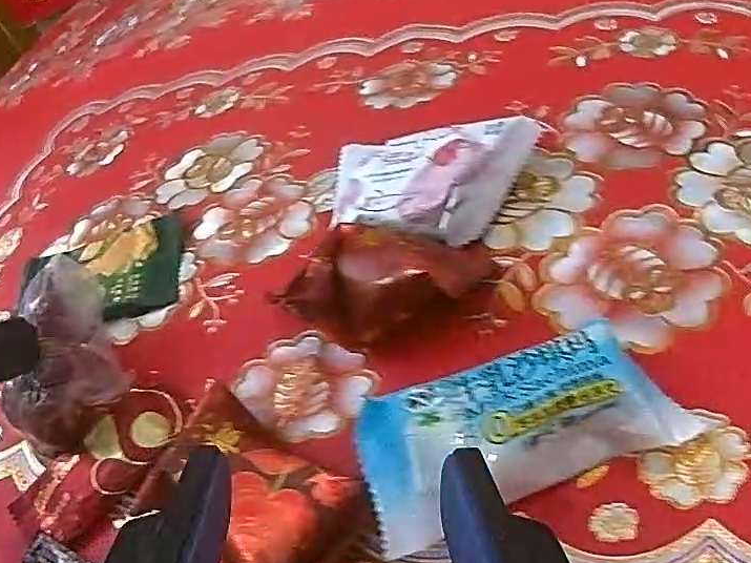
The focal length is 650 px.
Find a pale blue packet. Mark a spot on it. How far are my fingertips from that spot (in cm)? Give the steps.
Where the fingertips would meet: pixel (338, 492), depth ≈ 12.9 cm
Pale blue packet: pixel (564, 405), depth ≈ 14.7 cm
Ahead = object depth - fingertip depth = 14.7 - 12.9 = 1.8 cm
Right of the fingertips ≈ 5.4 cm
Down from the fingertips ≈ -1.4 cm
Total distance = √(ahead² + right² + down²) = √(1.8² + 5.4² + (-1.4)²) = 5.9 cm
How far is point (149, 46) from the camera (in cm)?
46.3
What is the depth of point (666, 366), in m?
0.167
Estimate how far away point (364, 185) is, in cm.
23.4
